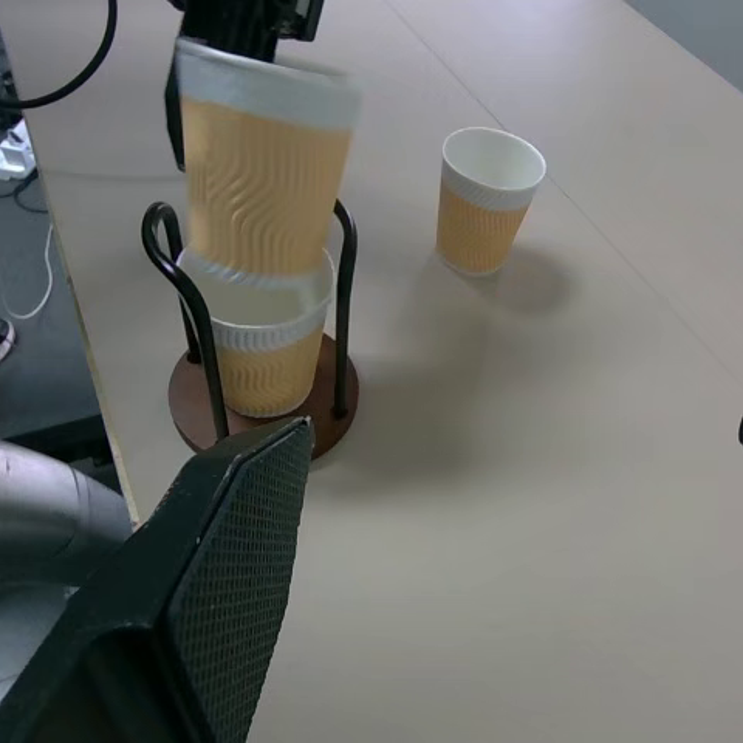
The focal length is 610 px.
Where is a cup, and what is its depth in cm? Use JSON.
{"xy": [493, 169], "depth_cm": 44.3}
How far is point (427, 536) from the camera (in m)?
0.32
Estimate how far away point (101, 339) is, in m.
0.35
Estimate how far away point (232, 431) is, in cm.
32.3
